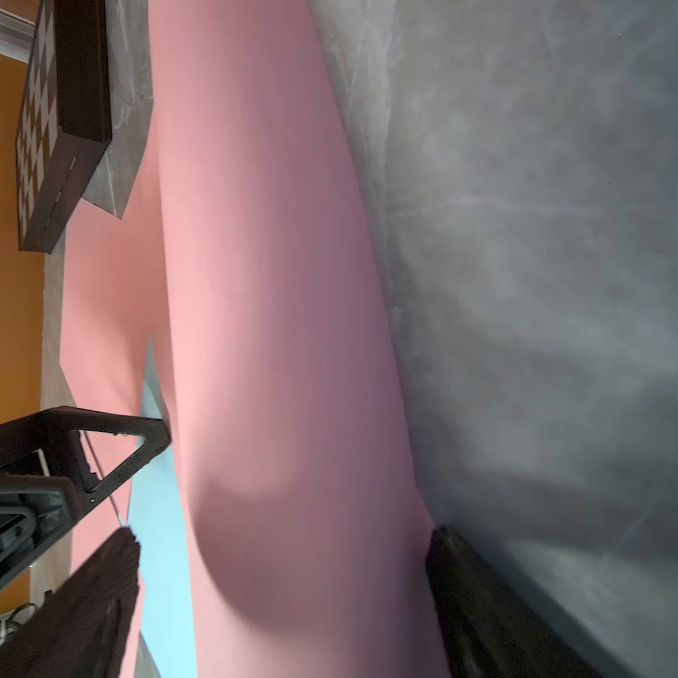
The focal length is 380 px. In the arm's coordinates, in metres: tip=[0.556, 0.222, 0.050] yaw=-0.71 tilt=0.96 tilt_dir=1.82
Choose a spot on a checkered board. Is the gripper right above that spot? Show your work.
Checkered board: at (64, 135)
Going straight down, the gripper lands at: (373, 508)
Error right in the picture ≈ -0.267 m
Error up in the picture ≈ 0.199 m
Picture right, in the arm's axes = (cos(yaw), sin(yaw)) = (cos(-0.71), sin(-0.71)) = (0.758, -0.652)
Picture up, in the arm's axes = (-sin(yaw), cos(yaw)) = (0.652, 0.758)
Move = error right × picture right + error up × picture up = -0.267 × (0.758, -0.652) + 0.199 × (0.652, 0.758) = (-0.073, 0.325) m
Target = tip + move = (0.556, 0.222) + (-0.073, 0.325) = (0.483, 0.547) m
Length of the move = √((-0.073)² + 0.325²) = 0.333 m
Lined up (within 0.02 m)? 0.333 ≥ 0.02, so no
